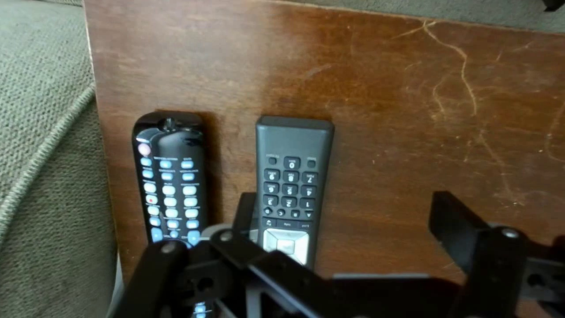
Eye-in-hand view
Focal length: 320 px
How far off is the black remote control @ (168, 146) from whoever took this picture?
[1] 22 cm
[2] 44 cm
[1] 22 cm
